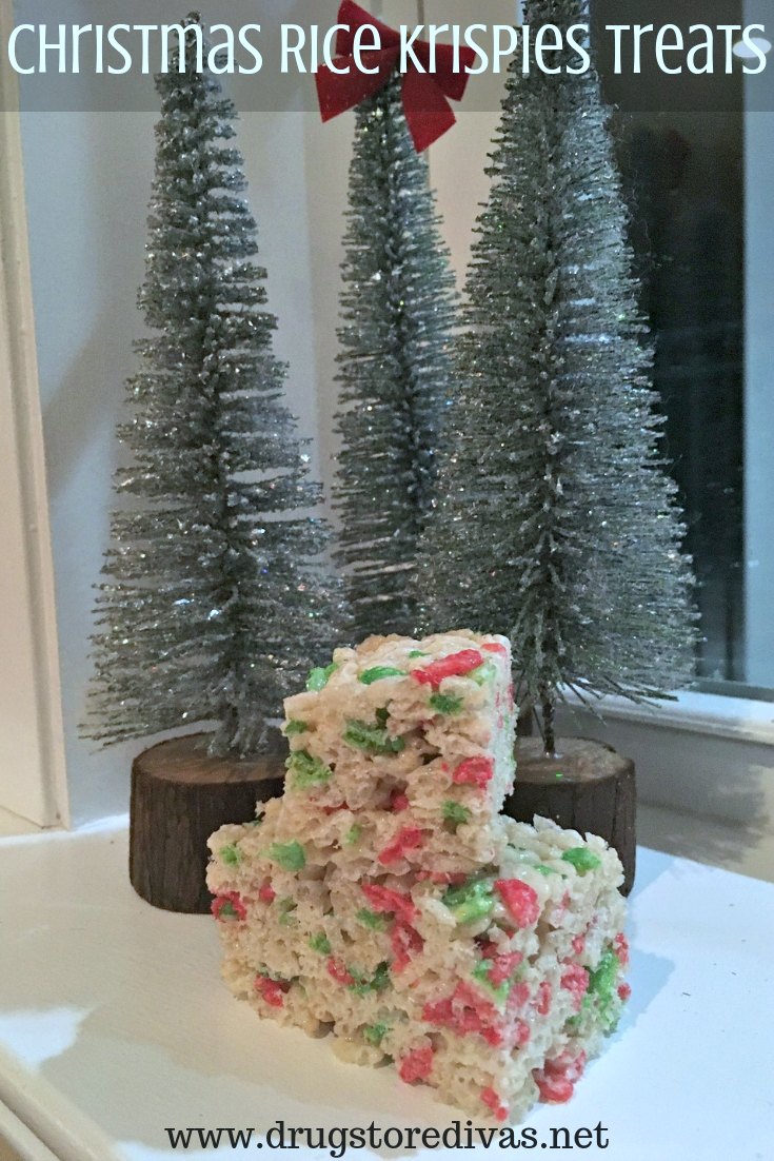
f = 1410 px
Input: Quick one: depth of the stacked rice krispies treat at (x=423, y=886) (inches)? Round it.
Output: 10 in
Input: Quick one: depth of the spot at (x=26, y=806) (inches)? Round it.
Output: 15 in
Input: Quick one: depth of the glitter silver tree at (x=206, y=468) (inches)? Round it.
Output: 13 in
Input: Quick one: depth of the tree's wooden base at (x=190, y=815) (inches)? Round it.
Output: 12 in
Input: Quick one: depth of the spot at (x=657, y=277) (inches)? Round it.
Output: 15 in
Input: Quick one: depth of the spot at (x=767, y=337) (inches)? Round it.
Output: 14 in
